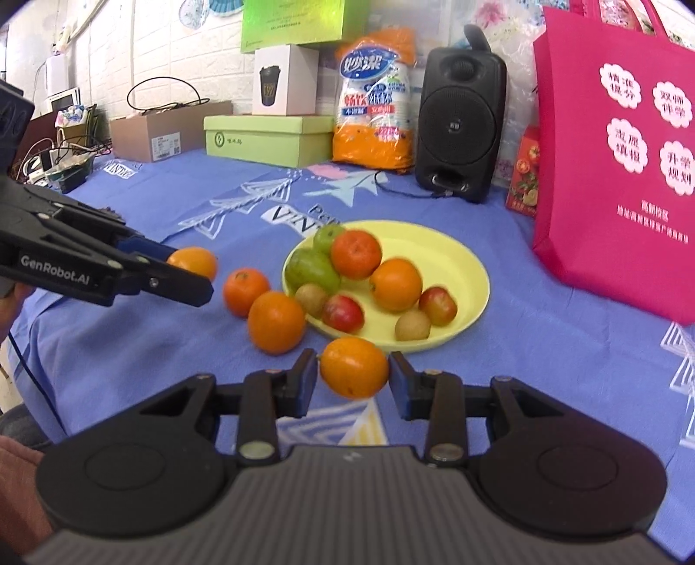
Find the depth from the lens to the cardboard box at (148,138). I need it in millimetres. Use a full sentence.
The estimated depth of the cardboard box at (148,138) from the camera is 602 millimetres.
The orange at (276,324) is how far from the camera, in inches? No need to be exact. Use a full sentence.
The distance from the camera to the orange at (276,324) is 8 inches.
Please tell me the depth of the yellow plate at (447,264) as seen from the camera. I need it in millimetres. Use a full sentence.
The estimated depth of the yellow plate at (447,264) from the camera is 322 millimetres.
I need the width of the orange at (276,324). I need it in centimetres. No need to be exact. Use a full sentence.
The real width of the orange at (276,324) is roughly 4 centimetres.
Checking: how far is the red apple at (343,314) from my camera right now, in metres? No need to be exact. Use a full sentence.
The z-distance from the camera to the red apple at (343,314) is 0.23 metres.
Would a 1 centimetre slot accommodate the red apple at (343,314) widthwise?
no
